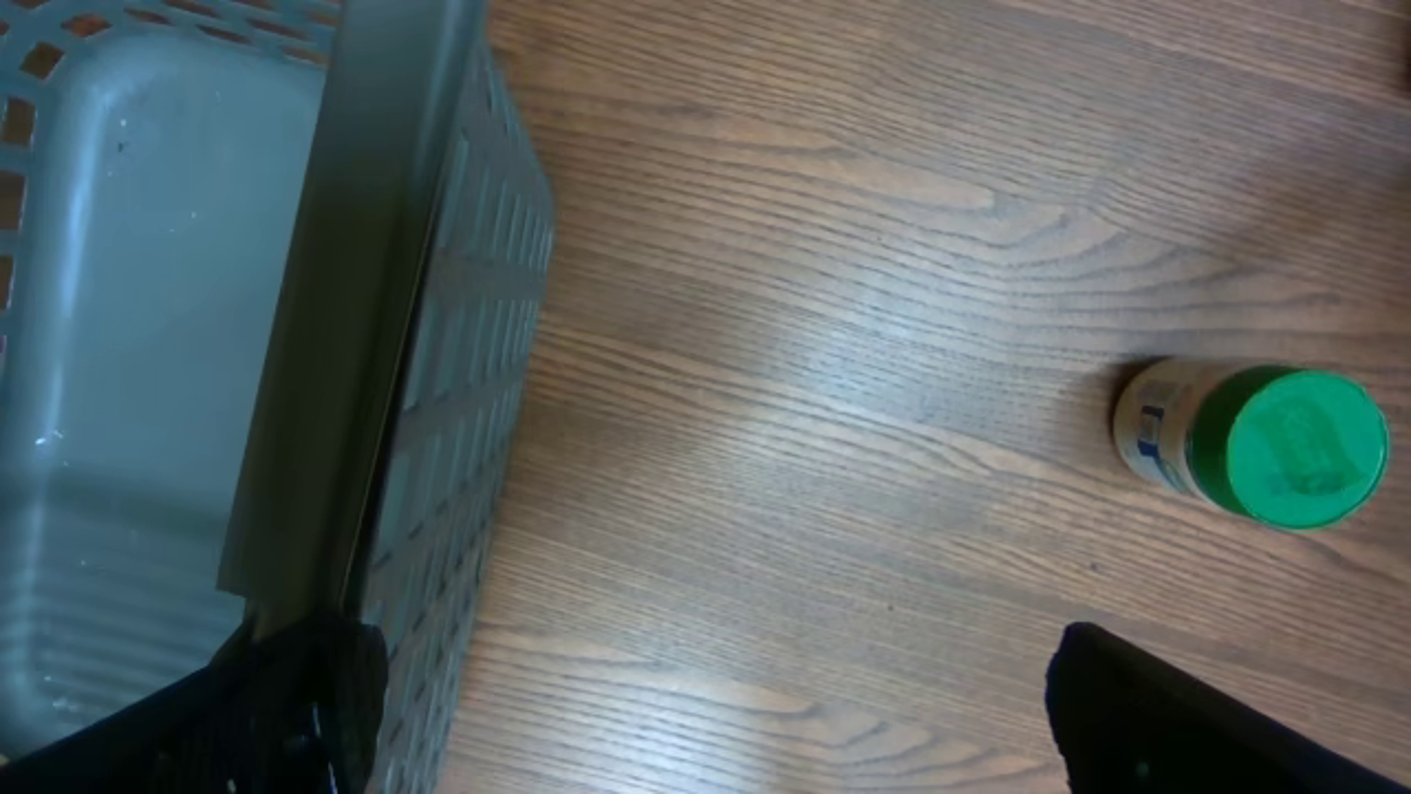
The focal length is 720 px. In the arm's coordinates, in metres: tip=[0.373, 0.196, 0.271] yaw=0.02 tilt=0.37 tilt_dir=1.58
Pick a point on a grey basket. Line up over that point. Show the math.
Grey basket: pixel (393, 323)
Where the gripper would land: (704, 417)
Offset right in the image ≈ -0.047 m
Offset up in the image ≈ 0.044 m
Image right, in the arm's axes = (cos(yaw), sin(yaw)) = (cos(0.02), sin(0.02)) = (1.000, 0.020)
Image up, in the arm's axes = (-sin(yaw), cos(yaw)) = (-0.020, 1.000)
Move = offset right × image right + offset up × image up = -0.047 × (1.000, 0.020) + 0.044 × (-0.020, 1.000) = (-0.048, 0.043) m
Target = tip + move = (0.373, 0.196) + (-0.048, 0.043) = (0.325, 0.239) m
Length of the move = √((-0.048)² + 0.043²) = 0.064 m
Lined up already (within 0.02 m)? 0.064 ≥ 0.02, so no
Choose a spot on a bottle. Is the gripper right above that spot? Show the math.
Bottle: pixel (1262, 437)
Where the gripper would land: (704, 417)
Offset right in the image ≈ 0.224 m
Offset up in the image ≈ 0.004 m
Image right, in the arm's axes = (cos(yaw), sin(yaw)) = (cos(0.02), sin(0.02)) = (1.000, 0.020)
Image up, in the arm's axes = (-sin(yaw), cos(yaw)) = (-0.020, 1.000)
Move = offset right × image right + offset up × image up = 0.224 × (1.000, 0.020) + 0.004 × (-0.020, 1.000) = (0.224, 0.008) m
Target = tip + move = (0.373, 0.196) + (0.224, 0.008) = (0.597, 0.204) m
Length of the move = √(0.224² + 0.008²) = 0.224 m
Lined up (within 0.02 m)? 0.224 ≥ 0.02, so no
